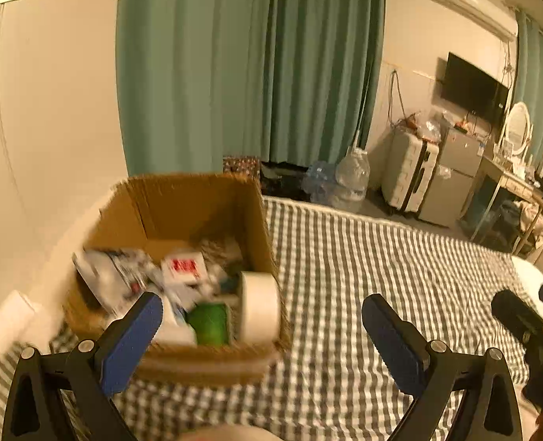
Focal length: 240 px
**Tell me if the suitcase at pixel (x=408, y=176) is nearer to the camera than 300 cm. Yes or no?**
Yes.

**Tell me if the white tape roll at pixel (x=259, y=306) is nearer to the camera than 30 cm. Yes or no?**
Yes.

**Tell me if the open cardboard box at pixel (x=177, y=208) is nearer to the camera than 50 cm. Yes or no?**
Yes.

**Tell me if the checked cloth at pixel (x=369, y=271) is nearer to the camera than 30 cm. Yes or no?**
No.

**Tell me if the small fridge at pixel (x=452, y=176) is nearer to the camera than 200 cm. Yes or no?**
Yes.

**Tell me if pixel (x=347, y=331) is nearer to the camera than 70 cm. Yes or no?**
Yes.

